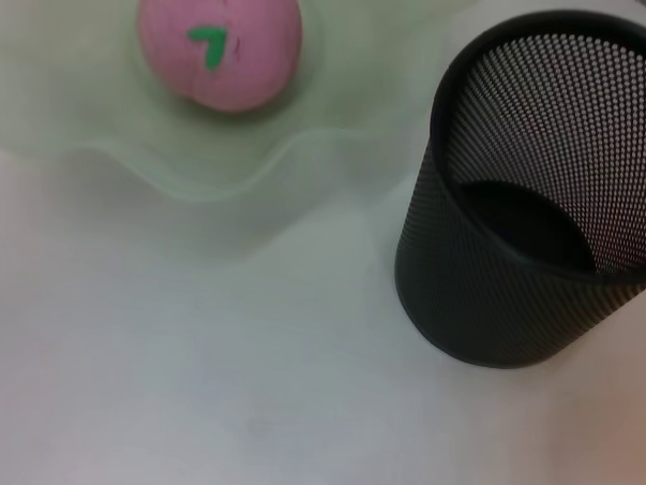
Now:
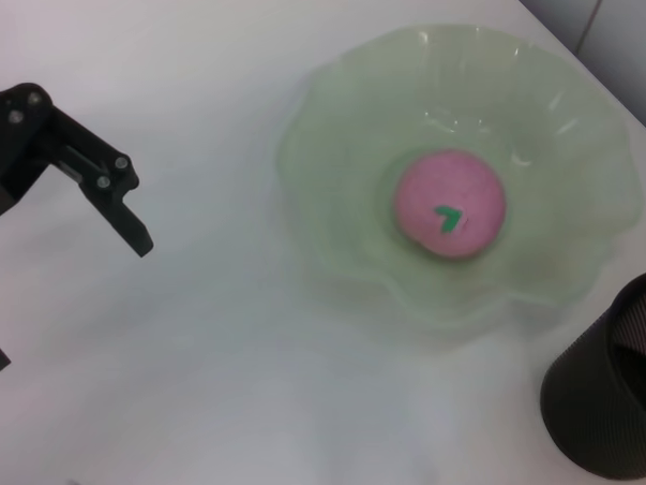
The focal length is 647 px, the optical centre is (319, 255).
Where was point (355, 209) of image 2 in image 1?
[96, 72]
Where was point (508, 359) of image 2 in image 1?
[344, 237]
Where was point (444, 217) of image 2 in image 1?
[205, 44]
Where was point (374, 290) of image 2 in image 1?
[143, 181]
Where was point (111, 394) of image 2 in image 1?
out of view
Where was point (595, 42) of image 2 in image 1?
out of view
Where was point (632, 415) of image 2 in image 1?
[497, 264]
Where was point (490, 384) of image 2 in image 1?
[323, 276]
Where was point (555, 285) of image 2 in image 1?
[384, 115]
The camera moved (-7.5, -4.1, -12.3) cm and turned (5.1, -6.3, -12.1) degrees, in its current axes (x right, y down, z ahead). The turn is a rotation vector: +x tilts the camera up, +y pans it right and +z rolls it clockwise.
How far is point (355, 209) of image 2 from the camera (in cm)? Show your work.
Match in image 1: (96, 72)
Lens distortion: small
With the camera's turn undone = (96, 72) rotated by (-5.1, 6.3, 12.1) degrees = (211, 104)
Shift in x = 211 - 355 = -144 px
Pixels from centre = 211 - 319 = -108 px
Depth = (focal length * move right - pixels from centre * move ahead) / shift = (647 * (-7.5) - (-108) * (-12.3)) / (-144) = (-4852.5 - 1328.4) / (-144) = -6180.9 / (-144) = 42.9 cm
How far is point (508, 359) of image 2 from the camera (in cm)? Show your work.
Match in image 1: (344, 237)
Lens distortion: small
With the camera's turn undone = (344, 237) rotated by (-5.1, 6.3, 12.1) degrees = (413, 308)
Shift in x = 413 - 508 = -95 px
Pixels from centre = 413 - 319 = 94 px
Depth = (focal length * move right - pixels from centre * move ahead) / shift = (647 * (-7.5) - 94 * (-12.3)) / (-95) = (-4852.5 - (-1156.2)) / (-95) = -3696.3 / (-95) = 38.9 cm
